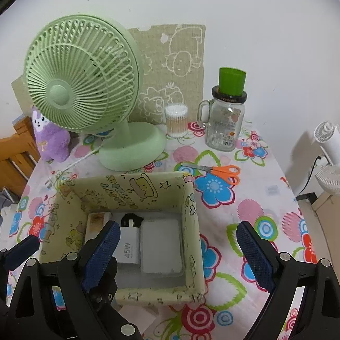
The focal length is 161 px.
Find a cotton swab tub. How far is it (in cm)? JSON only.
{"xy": [176, 118], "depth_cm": 36.1}
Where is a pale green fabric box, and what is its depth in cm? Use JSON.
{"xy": [192, 217], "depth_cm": 16.8}
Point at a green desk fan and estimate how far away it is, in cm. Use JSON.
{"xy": [82, 78], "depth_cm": 14.0}
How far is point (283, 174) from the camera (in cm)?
31.9
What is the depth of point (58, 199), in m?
0.187
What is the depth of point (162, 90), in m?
0.380
